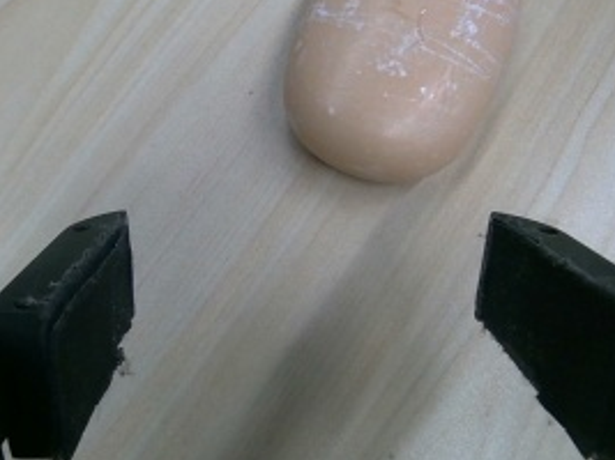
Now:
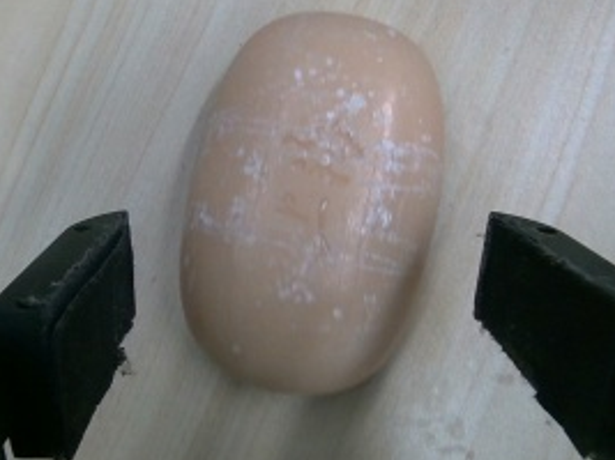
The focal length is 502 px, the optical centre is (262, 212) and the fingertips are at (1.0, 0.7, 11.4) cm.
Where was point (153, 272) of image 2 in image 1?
[249, 88]
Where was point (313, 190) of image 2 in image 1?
out of view
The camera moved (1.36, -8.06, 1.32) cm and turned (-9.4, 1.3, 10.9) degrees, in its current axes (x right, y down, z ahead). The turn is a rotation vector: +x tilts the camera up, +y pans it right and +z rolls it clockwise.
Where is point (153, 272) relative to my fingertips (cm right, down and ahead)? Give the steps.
Match in image 1: (249, 88)
Lens distortion: small
Without the rotation = (249, 88) rotated by (9.4, -1.3, -10.9) degrees = (204, 3)
Shift in y = 3 - 272 = -269 px
Pixels from centre = 3 - 212 = -209 px
Depth = (focal length × move down - pixels from centre × move ahead) / shift = (502 × (-8.06) - (-209) × 1.32) / (-269) = (-4046.12 - (-275.88)) / (-269) = -3770.24 / (-269) = 14.0 cm
Right of the camera = (x - centre x) × depth / focal length = (153 - 262) × 14.0 / 502 = -3.0 cm
Down from the camera = (y - centre y) × depth / focal length = (272 - 212) × 14.0 / 502 = 1.7 cm
From the fingertips = (right, down, depth) - fingertips = (-3.0, 1.7, 14.0) - (1.0, 0.7, 11.4) = (-4.0, 1.0, 2.6) cm
Between the fingers? no
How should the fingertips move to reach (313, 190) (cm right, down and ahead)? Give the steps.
Match in image 1: out of view, so can't triangulate
Estimated depth ≈ 11.0 cm
Right of the camera = (x - centre x) × depth / focal length = (313 - 262) × 11.0 / 502 = 1.1 cm
Down from the camera = (y - centre y) × depth / focal length = (190 - 212) × 11.0 / 502 = -0.5 cm
From the fingertips = (right, down, depth) - fingertips = (1.1, -0.5, 11.0) - (1.0, 0.7, 11.4) = (0.1, -1.2, -0.4) cm
Between the fingers? maybe
